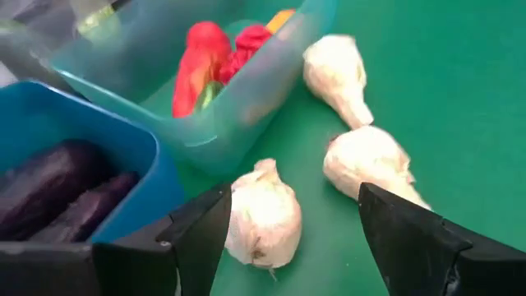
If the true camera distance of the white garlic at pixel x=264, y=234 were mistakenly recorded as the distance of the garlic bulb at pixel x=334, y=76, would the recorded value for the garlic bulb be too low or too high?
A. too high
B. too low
B
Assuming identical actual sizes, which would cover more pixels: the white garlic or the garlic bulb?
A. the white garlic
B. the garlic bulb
A
